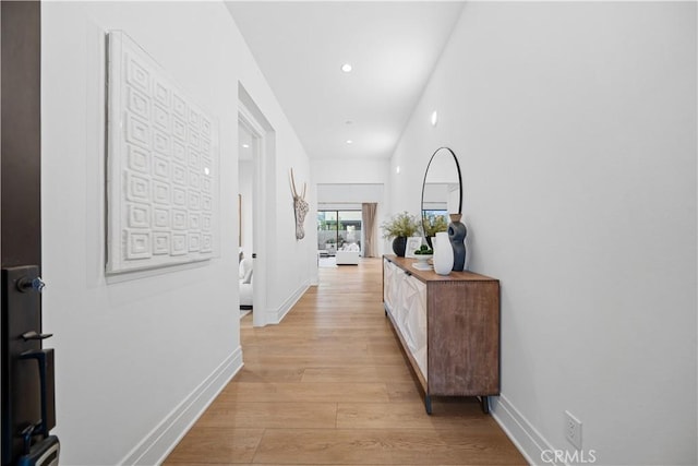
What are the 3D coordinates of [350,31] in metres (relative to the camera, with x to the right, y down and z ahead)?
(0.01, -1.64, 2.51)

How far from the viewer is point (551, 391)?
133 cm

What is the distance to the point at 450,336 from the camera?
171 cm

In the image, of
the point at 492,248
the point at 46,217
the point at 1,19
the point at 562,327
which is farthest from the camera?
the point at 492,248

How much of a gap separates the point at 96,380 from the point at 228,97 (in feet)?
6.21

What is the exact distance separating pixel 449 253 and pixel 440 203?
3.26ft

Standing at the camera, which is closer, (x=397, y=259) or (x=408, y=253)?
(x=397, y=259)

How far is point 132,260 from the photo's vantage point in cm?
123

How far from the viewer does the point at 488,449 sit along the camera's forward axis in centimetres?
152

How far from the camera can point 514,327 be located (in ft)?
5.26

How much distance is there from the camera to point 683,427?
0.85m

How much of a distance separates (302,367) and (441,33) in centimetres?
294

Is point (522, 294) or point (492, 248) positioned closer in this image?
point (522, 294)

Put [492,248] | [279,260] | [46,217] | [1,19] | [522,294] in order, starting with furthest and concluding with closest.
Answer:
[279,260] → [492,248] → [522,294] → [46,217] → [1,19]

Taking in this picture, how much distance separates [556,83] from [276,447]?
2.09 m

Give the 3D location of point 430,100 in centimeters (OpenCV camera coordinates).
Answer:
(86, -140, 328)

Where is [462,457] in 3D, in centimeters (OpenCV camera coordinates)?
(54, 106, 146)

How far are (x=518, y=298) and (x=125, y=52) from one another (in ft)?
6.71

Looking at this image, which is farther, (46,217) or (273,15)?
(273,15)

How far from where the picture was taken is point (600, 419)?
108 cm

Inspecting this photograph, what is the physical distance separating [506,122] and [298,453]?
79.0 inches

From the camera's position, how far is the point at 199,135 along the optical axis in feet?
5.68

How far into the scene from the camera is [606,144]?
104 cm
